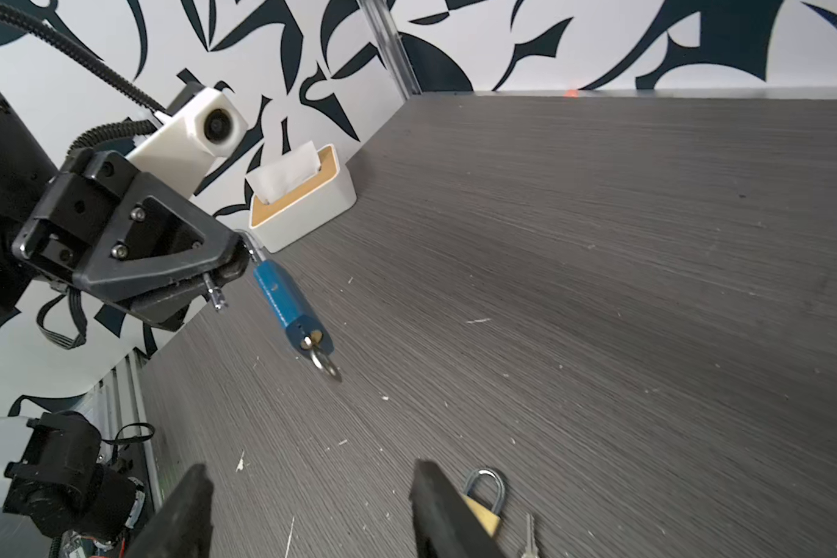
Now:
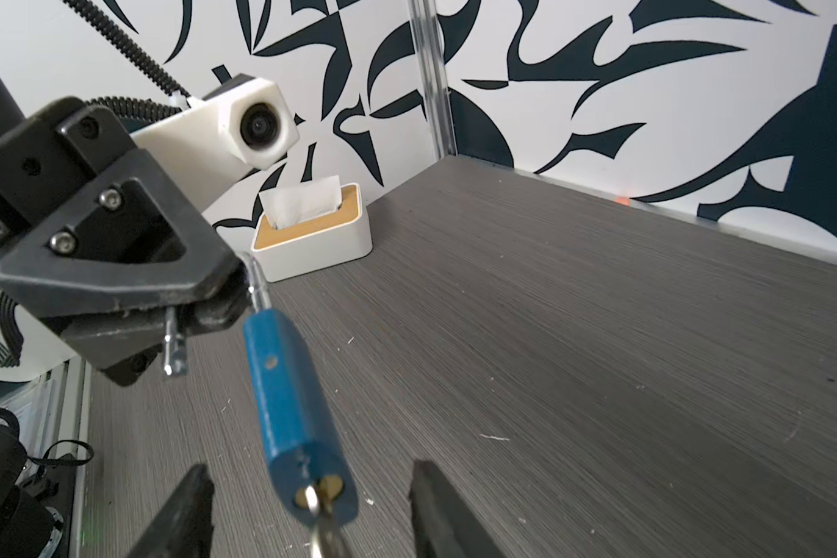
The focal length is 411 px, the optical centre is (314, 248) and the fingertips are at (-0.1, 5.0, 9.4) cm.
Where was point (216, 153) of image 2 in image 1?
[191, 155]
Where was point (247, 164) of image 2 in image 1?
[215, 156]
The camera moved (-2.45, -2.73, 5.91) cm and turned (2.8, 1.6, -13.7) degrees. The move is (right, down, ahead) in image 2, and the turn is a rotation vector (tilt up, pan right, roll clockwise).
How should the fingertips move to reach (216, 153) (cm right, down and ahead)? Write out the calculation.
In image 1: (191, 155)
Lens distortion: small, but non-square pixels can throw off triangulation
Estimated depth ≈ 19.3 cm
Right of the camera ≈ -4.6 cm
Down from the camera ≈ -4.2 cm
Offset = (right, down, depth) − fingertips = (-4.6, -4.2, 19.3) − (-0.1, 5.0, 9.4) = (-4.5, -9.2, 9.9) cm
Between the fingers? no
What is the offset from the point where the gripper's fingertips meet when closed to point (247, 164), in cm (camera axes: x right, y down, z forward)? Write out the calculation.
In image 1: (215, 156)
Lens distortion: small, but non-square pixels can throw off triangulation
Estimated depth ≈ 19.6 cm
Right of the camera ≈ -3.2 cm
Down from the camera ≈ -3.8 cm
Offset = (right, down, depth) − fingertips = (-3.2, -3.8, 19.6) − (-0.1, 5.0, 9.4) = (-3.1, -8.8, 10.2) cm
Between the fingers? no
